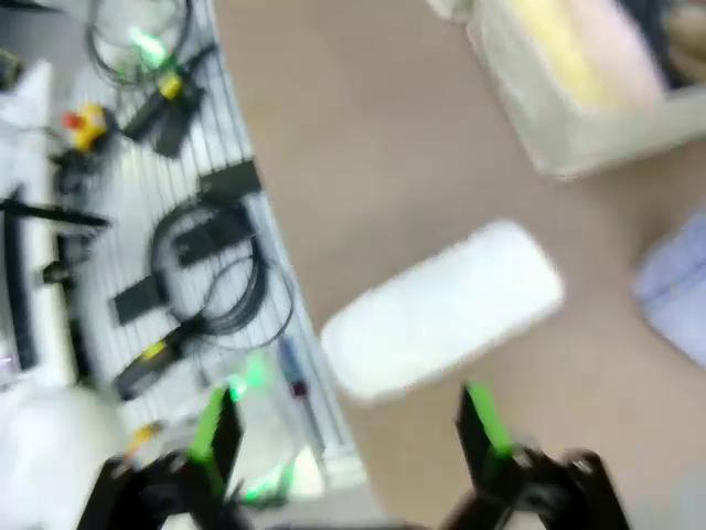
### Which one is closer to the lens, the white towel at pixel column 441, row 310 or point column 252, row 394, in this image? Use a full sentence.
Between the white towel at pixel column 441, row 310 and point column 252, row 394, the lens is nearest to the white towel at pixel column 441, row 310.

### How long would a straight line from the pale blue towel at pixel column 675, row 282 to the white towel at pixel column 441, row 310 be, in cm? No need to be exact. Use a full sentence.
The segment joining the pale blue towel at pixel column 675, row 282 and the white towel at pixel column 441, row 310 has a length of 21 cm.

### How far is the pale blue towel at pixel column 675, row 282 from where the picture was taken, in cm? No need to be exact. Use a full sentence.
From where the picture was taken, the pale blue towel at pixel column 675, row 282 is about 26 cm away.

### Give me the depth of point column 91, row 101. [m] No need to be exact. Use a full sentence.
Relative to the camera, point column 91, row 101 sits at a depth of 0.74 m.

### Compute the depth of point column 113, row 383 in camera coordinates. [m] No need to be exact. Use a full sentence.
In camera coordinates, point column 113, row 383 has a depth of 0.62 m.

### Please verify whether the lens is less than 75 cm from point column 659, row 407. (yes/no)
yes

